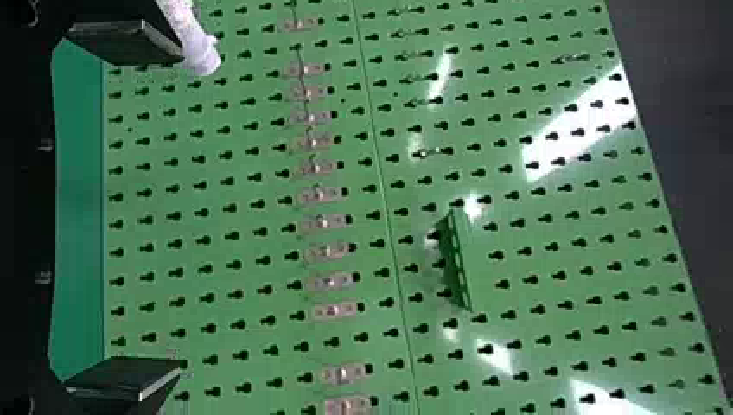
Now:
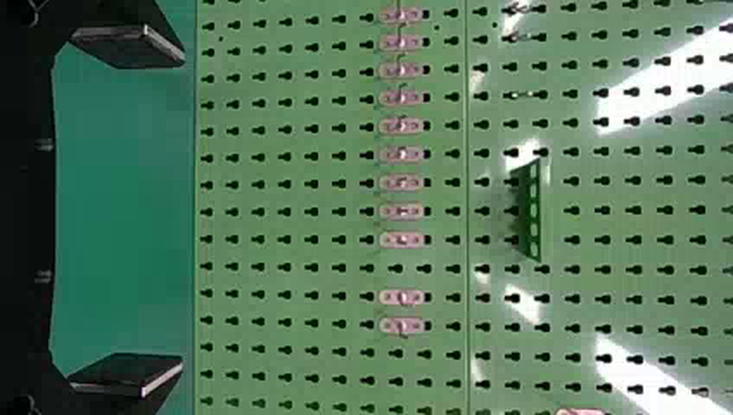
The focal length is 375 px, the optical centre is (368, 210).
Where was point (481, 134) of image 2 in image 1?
[398, 193]
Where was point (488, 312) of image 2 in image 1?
[434, 374]
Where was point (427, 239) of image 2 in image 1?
[360, 306]
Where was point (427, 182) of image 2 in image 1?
[352, 247]
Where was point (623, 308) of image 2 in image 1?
[564, 347]
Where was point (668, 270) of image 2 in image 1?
[597, 301]
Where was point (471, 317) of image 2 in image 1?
[417, 383]
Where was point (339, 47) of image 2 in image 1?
[251, 127]
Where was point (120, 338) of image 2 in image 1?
out of view
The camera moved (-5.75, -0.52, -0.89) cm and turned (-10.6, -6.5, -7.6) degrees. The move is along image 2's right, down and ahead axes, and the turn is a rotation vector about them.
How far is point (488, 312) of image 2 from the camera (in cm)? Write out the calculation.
In image 1: (434, 374)
Lens distortion: small
Corrected for the turn = (434, 374) rotated by (10.6, 6.5, 7.6) degrees = (456, 309)
Disparity in x = 456 - 488 = -32 px
Pixels from centre = 456 - 368 = 88 px
Depth = (focal length * move right - pixels from centre * move ahead) / disparity = (375 * (-5.75) - 88 * (-0.89)) / (-32) = (-2156.25 - (-78.32)) / (-32) = -2077.93 / (-32) = 64.9 cm
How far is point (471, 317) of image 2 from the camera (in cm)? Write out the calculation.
In image 1: (417, 383)
Lens distortion: small
Corrected for the turn = (417, 383) rotated by (10.6, 6.5, 7.6) degrees = (438, 314)
Disparity in x = 438 - 471 = -33 px
Pixels from centre = 438 - 368 = 70 px
Depth = (focal length * move right - pixels from centre * move ahead) / disparity = (375 * (-5.75) - 70 * (-0.89)) / (-33) = (-2156.25 - (-62.3)) / (-33) = -2093.95 / (-33) = 63.5 cm
